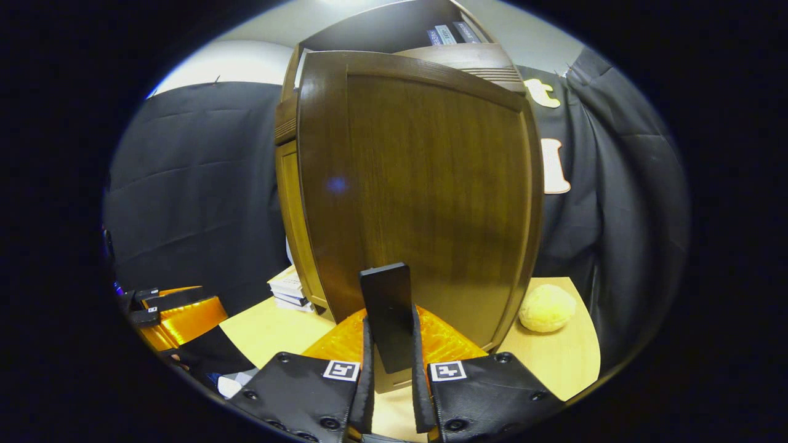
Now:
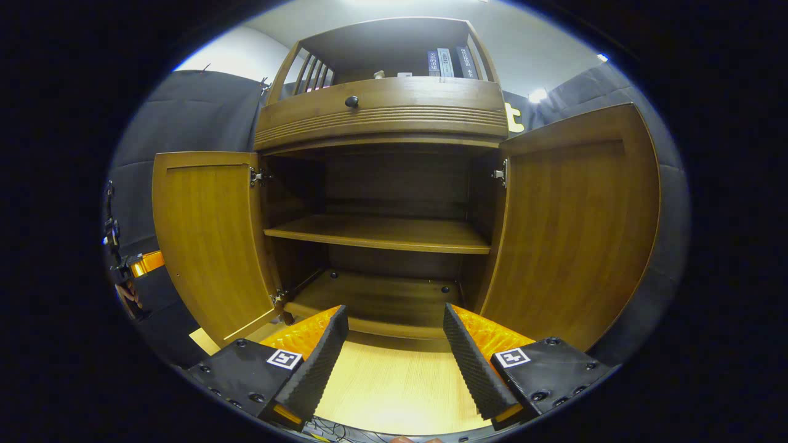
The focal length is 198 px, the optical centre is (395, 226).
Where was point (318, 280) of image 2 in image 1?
hidden
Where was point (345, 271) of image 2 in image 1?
hidden
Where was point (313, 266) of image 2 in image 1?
hidden
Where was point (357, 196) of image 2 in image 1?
hidden
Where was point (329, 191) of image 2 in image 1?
hidden
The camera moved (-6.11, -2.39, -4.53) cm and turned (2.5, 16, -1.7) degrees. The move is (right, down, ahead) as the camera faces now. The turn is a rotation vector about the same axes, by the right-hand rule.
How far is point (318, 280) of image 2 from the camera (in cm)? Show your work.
In image 1: hidden, so can't triangulate
Depth by eye ≈ 70.2 cm
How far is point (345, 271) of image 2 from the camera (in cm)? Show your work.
In image 1: hidden, so can't triangulate
Depth by eye ≈ 81.9 cm
